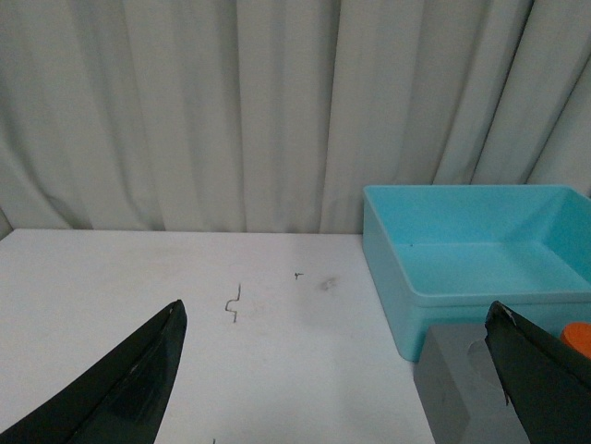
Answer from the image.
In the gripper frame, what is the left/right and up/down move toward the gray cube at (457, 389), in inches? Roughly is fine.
Right 5in, down 7in.
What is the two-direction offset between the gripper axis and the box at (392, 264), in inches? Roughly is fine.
Right 4in, down 7in.
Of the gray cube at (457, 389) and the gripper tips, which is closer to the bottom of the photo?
The gray cube at (457, 389).
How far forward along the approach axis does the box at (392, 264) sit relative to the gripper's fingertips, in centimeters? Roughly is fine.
26cm.
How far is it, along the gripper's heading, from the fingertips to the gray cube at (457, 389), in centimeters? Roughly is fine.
11cm.
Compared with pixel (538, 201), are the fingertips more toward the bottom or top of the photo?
Bottom.
